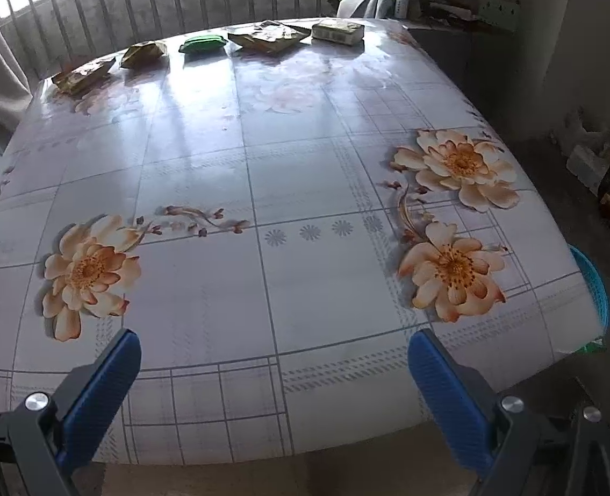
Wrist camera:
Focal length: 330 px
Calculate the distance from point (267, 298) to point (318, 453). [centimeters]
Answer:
approx. 10 cm
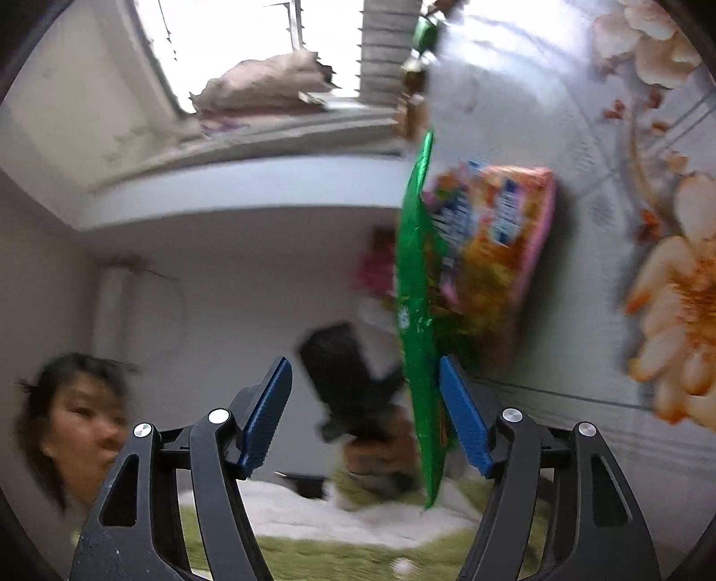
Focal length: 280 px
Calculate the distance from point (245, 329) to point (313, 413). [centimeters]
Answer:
approx. 60 cm
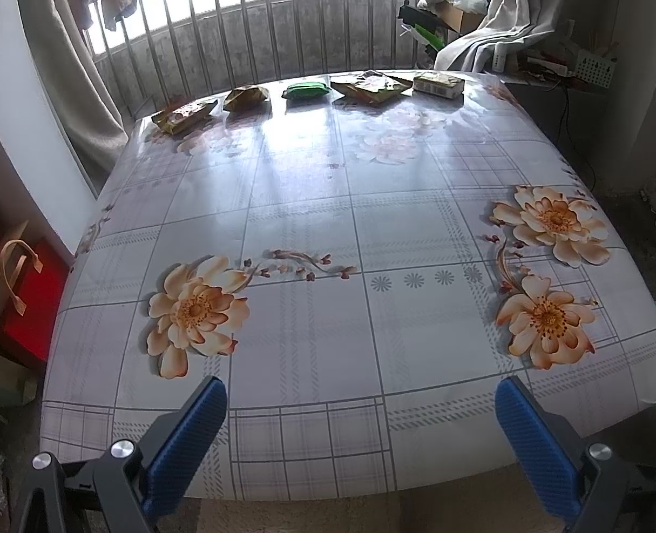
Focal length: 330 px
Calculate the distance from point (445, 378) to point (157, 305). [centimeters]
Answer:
approx. 23 cm
